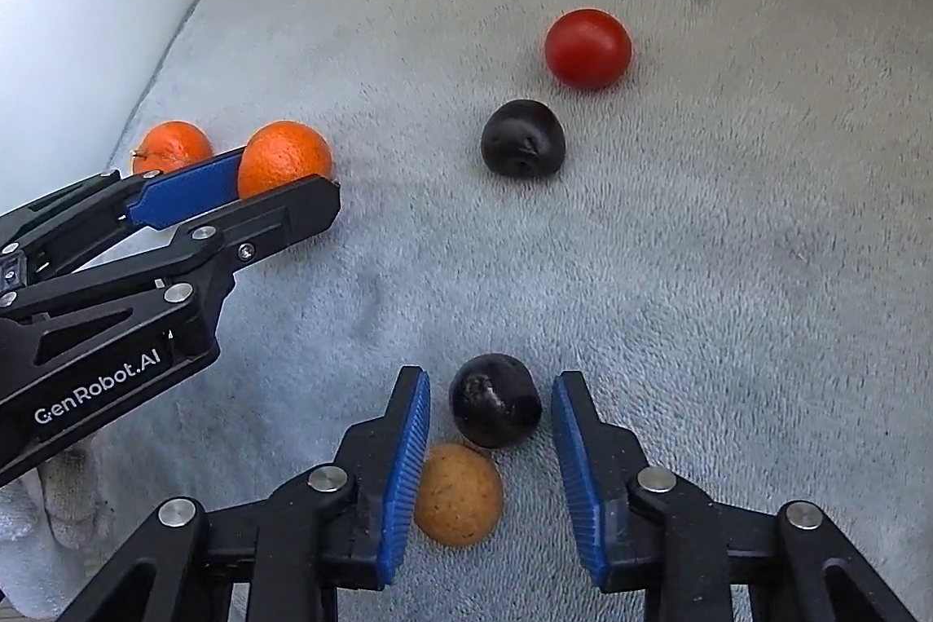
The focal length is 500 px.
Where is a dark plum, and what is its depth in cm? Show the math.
Position in the image: (495, 399)
Endpoints: (475, 357), (513, 446)
Size in the image = √((513 − 475)² + (446 − 357)²) = 97 px
Real size ≈ 2.4 cm
Depth = focal length × real size / size in the image = 500 × 2.4 / 97 = 12.4 cm
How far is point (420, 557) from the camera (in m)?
0.13
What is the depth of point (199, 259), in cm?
10.9
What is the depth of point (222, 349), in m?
0.17
